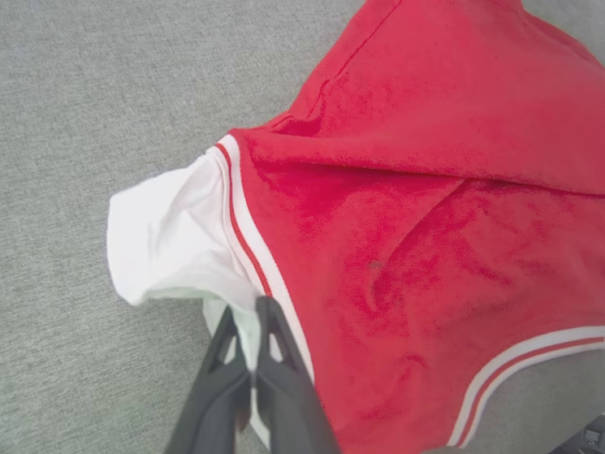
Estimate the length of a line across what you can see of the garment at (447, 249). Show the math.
Physical span ≈ 21.3 cm
Edge pixels: (311, 74), (535, 363)
Apparent span = √((535 − 311)² + (363 − 74)²) = 366 px
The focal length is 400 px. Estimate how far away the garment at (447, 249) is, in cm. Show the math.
Depth = focal length × physical span ÷ apparent span = 400 × 21.3 ÷ 366 = 23.3 cm
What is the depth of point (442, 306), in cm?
20.9
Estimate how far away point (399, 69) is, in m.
0.25
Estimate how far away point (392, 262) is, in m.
0.21
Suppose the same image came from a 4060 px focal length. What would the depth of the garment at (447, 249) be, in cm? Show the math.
Depth = focal length × physical span ÷ apparent span = 4060 × 21.3 ÷ 366 = 236.3 cm
